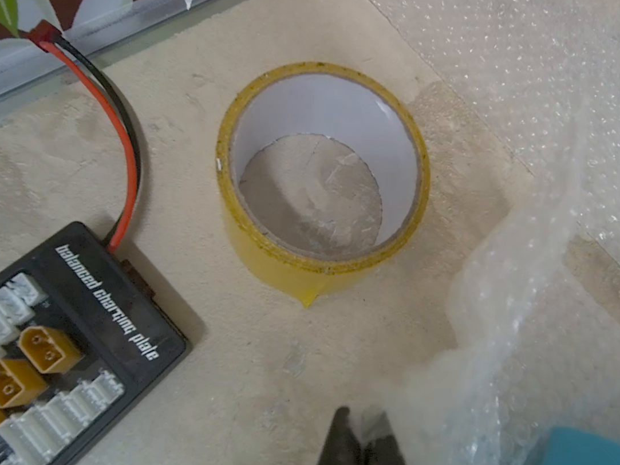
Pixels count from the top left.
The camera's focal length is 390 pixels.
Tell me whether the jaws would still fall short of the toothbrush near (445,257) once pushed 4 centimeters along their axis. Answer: not in this picture
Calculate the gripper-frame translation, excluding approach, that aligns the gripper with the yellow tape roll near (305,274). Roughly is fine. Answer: left 2 centimeters and up 0 centimeters
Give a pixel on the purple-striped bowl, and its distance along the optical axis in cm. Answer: purple-striped bowl not found
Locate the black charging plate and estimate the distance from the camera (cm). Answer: (97,304), 15 centimeters
